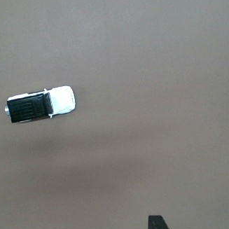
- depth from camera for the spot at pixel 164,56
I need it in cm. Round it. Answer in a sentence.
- The camera depth at the spot at pixel 164,56 is 55 centimeters.
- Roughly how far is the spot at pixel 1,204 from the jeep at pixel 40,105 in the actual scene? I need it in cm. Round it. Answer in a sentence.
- The estimated distance from the jeep at pixel 40,105 to the spot at pixel 1,204 is 24 centimeters.
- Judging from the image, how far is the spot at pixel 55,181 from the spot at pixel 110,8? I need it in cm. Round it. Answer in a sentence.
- The Euclidean distance from the spot at pixel 55,181 to the spot at pixel 110,8 measures 36 centimeters.
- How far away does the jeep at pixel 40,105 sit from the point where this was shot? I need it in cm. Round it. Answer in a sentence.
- The jeep at pixel 40,105 lies at roughly 49 centimeters from the camera.
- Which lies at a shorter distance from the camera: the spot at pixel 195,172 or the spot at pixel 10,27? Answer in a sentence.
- Between the spot at pixel 195,172 and the spot at pixel 10,27, the one that comes first in depth is the spot at pixel 10,27.
